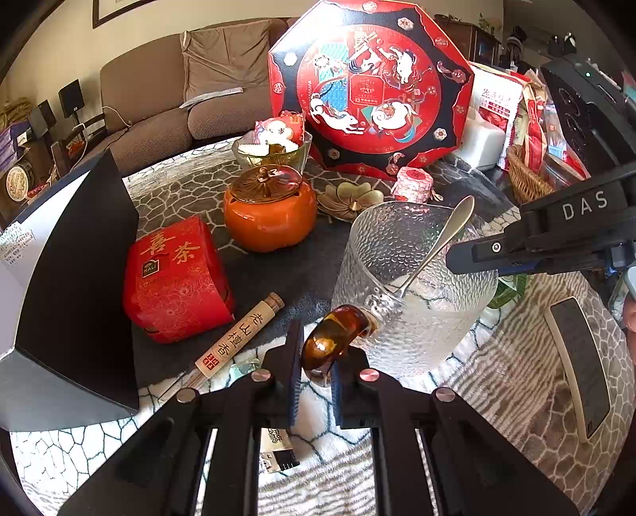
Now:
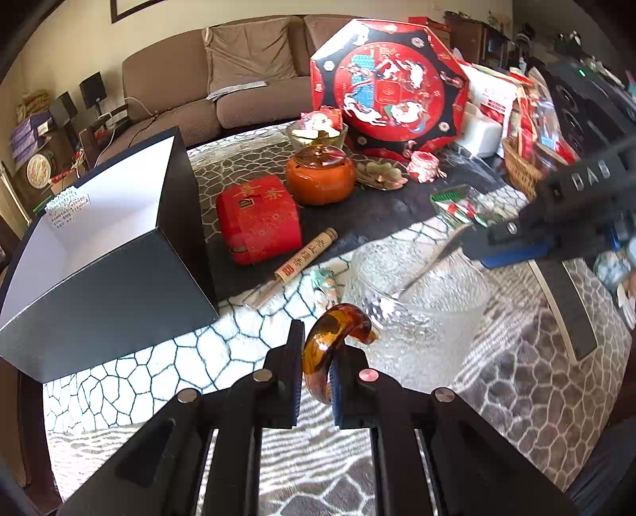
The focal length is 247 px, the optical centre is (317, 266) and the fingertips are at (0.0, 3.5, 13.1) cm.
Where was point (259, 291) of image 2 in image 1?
[181, 383]
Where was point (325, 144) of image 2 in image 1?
[277, 163]
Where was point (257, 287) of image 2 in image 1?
[180, 376]
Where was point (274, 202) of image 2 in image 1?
[183, 268]
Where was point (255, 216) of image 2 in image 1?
[157, 291]
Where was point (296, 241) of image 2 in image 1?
[223, 317]
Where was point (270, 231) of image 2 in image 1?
[181, 309]
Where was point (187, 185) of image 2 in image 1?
[116, 223]
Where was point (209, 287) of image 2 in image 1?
[125, 370]
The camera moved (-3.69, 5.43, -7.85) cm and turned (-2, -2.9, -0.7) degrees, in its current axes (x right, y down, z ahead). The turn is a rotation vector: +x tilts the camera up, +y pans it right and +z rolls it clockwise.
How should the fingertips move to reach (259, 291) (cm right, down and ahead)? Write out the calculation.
Same point in image 1: (181, 383)
Lens distortion: too large to triangulate
Estimated depth: about 22.6 cm
Right of the camera: about -5.5 cm
Down from the camera: about 2.4 cm
From the fingertips = (right, down, depth) - fingertips = (-5.5, 2.4, 22.6) - (0.0, 3.5, 13.1) = (-5.5, -1.1, 9.5) cm
Between the fingers? no
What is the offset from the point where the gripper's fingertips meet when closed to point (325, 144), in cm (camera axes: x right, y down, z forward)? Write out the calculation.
Same point in image 1: (277, 163)
Lens distortion: too large to triangulate
Estimated depth: about 30.6 cm
Right of the camera: about 1.0 cm
Down from the camera: about -16.6 cm
From the fingertips = (right, down, depth) - fingertips = (1.0, -16.6, 30.6) - (0.0, 3.5, 13.1) = (1.0, -20.1, 17.5) cm
Between the fingers? no
